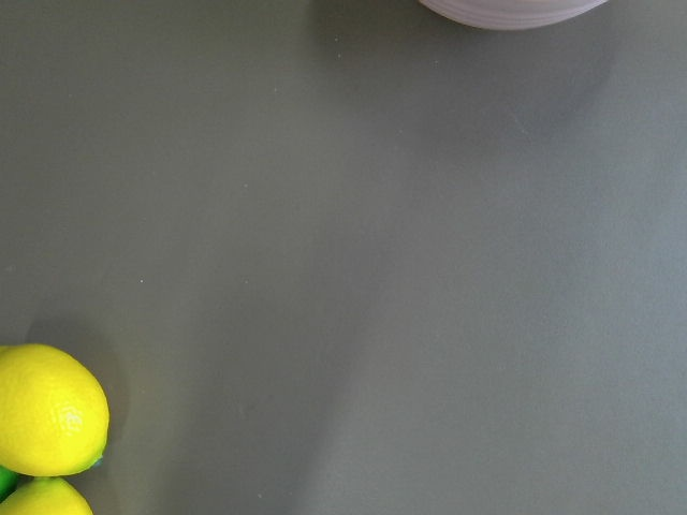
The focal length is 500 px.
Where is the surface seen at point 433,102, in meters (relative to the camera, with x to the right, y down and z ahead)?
(0.058, -0.101, 0.328)

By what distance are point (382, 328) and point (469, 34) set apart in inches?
7.98

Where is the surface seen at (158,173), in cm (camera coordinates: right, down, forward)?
(-12.7, -5.6, 33.8)

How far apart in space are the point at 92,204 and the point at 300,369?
0.594ft

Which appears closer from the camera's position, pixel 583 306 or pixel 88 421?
pixel 88 421

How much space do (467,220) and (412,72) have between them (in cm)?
10.5

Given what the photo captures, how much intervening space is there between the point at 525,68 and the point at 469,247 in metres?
0.123

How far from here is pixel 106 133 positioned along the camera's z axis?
13.47 inches

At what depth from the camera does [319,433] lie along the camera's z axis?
32.1 cm

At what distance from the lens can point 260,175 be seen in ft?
1.092

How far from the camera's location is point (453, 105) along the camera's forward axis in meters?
0.327

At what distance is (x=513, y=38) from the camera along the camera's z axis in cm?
32.7

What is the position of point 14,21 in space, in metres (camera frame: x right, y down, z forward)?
(-0.236, -0.167, 0.352)

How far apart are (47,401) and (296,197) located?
19.0cm

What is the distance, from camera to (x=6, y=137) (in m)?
0.347

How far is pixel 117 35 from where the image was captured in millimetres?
346

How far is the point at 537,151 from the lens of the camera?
1.053 feet

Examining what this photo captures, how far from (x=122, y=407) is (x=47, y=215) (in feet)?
0.464

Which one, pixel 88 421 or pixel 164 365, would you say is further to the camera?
pixel 164 365

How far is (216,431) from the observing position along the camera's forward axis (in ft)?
1.068
